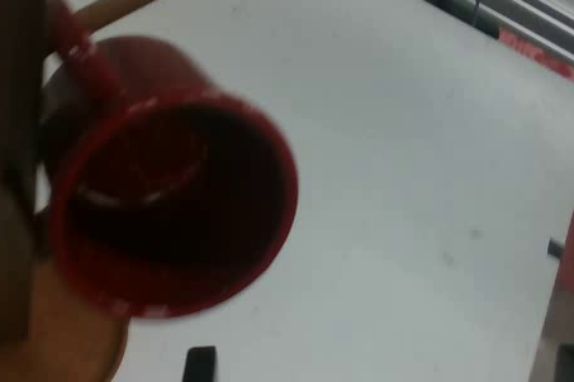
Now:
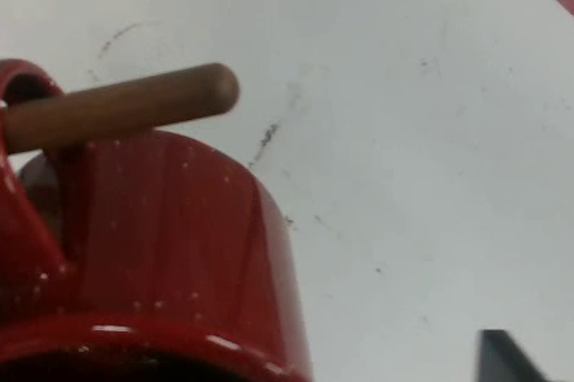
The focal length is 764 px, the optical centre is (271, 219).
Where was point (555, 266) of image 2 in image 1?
[371, 125]
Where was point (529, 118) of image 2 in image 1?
[321, 29]
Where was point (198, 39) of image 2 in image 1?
hidden
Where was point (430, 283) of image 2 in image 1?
hidden
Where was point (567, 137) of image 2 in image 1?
[351, 36]
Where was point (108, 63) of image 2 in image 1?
out of view
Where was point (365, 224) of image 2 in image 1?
hidden
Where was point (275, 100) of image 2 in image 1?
hidden
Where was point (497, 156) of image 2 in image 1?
[308, 61]
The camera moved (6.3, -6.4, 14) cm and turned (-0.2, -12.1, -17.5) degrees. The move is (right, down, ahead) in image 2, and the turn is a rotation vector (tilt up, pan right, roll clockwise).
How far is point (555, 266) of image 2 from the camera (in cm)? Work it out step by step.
Same point in image 1: (371, 125)
Lens distortion: small
With the camera's turn undone = (371, 125) rotated by (0.2, 12.1, 17.5) degrees = (566, 179)
Disparity in y = 179 - 266 = -87 px
Pixels from centre = 179 - 219 = -40 px
Depth = (focal length * move down - pixels from centre * move ahead) / disparity = (764 * (-6.4) - (-40) * 14) / (-87) = (-4889.6 - (-560)) / (-87) = -4329.6 / (-87) = 49.8 cm
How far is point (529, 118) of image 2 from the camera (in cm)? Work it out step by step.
Same point in image 1: (321, 29)
Lens distortion: small
With the camera's turn undone = (321, 29) rotated by (0.2, 12.1, 17.5) degrees = (544, 68)
Disparity in y = 68 - 118 = -50 px
Pixels from centre = 68 - 219 = -151 px
Depth = (focal length * move down - pixels from centre * move ahead) / disparity = (764 * (-6.4) - (-151) * 14) / (-50) = (-4889.6 - (-2114)) / (-50) = -2775.6 / (-50) = 55.5 cm
